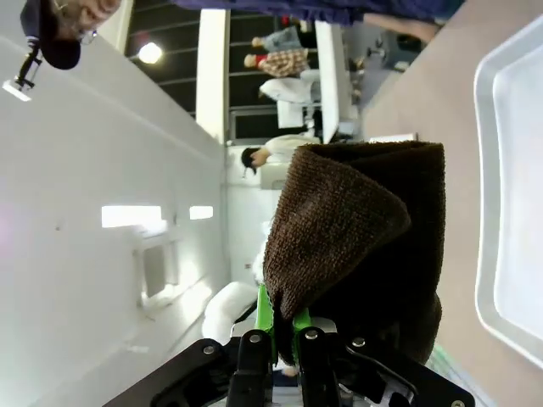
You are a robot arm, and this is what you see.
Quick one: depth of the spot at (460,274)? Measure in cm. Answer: 44.7 centimetres.
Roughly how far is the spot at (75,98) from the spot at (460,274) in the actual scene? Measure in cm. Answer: 252.0 centimetres.
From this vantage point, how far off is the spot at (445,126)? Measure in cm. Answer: 48.5 centimetres.
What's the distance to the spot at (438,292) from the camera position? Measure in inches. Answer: 20.8 inches.
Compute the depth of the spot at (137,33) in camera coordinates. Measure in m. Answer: 5.363 metres.
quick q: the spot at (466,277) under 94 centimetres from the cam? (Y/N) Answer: Y.
